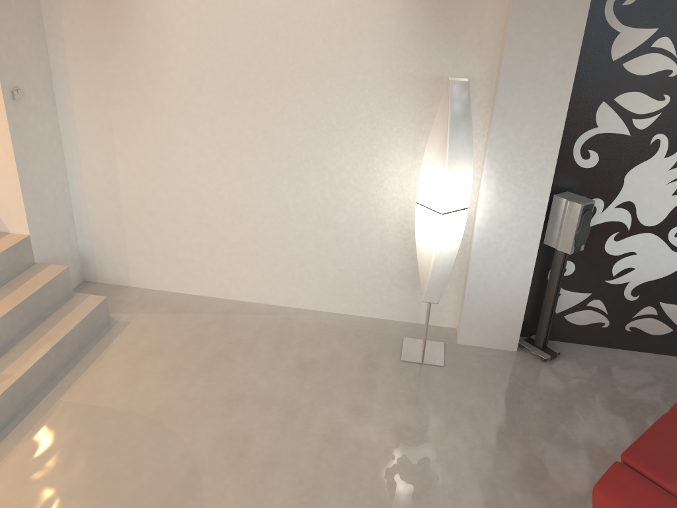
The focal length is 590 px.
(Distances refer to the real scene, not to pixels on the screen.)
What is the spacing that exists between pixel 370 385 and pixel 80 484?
1661mm

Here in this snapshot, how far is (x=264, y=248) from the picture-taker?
13.9ft

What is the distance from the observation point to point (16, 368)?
3.26m

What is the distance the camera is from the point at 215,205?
13.6 ft

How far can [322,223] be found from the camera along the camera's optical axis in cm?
406

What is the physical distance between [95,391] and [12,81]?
195cm

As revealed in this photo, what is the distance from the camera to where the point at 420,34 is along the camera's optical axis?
11.3 feet

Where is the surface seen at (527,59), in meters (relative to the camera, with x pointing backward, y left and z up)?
(-3.23, -1.04, 1.07)

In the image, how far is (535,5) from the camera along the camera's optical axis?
3112 mm

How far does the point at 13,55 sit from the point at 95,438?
2.34 metres

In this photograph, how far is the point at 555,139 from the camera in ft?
11.1

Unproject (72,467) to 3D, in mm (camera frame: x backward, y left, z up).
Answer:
(-2898, 1315, -1054)

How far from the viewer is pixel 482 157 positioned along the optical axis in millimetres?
3689

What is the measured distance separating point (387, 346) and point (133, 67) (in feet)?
8.18

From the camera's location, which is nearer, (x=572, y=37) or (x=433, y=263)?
(x=572, y=37)

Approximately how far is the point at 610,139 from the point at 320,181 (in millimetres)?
1816

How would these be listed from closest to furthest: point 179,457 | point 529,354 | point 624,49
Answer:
1. point 179,457
2. point 624,49
3. point 529,354

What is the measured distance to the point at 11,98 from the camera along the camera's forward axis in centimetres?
359

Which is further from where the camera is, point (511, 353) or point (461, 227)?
point (511, 353)

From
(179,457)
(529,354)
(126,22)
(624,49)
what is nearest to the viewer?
(179,457)

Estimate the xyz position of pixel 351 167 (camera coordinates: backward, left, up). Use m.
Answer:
(-3.86, -0.08, 0.57)

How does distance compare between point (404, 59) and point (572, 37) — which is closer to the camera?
point (572, 37)

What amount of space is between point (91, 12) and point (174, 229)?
1512mm
